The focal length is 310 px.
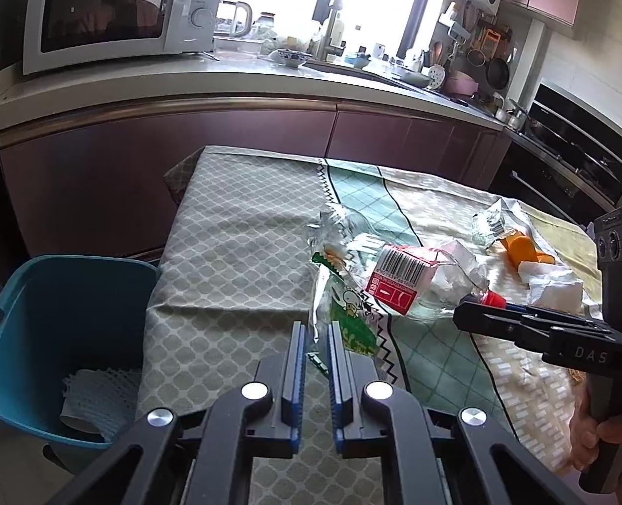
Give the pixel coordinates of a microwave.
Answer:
(121, 12)

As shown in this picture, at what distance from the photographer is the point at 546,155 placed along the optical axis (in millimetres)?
1298

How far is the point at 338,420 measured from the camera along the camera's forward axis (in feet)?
0.24

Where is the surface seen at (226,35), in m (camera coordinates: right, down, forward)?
(-0.274, -0.704, 0.788)

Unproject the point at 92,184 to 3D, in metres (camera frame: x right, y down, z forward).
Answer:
(-0.380, -0.119, 0.427)

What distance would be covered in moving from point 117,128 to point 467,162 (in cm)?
153.2

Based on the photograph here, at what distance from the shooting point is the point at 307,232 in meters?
0.29

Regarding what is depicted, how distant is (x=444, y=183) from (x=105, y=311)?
0.52 metres

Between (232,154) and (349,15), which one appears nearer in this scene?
(232,154)

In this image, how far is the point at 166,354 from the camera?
6.30 inches

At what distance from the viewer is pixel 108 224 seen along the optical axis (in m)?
0.49

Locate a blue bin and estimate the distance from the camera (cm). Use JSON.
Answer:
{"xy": [61, 331], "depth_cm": 26.8}

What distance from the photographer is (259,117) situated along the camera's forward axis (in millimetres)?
566

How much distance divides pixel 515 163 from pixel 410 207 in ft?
5.25

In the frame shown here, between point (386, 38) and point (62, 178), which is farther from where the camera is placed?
point (386, 38)

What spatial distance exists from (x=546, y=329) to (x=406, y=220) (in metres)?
0.24

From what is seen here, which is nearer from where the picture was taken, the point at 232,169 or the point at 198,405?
the point at 198,405

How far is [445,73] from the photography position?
61.70 inches

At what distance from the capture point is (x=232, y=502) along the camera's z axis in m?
0.04
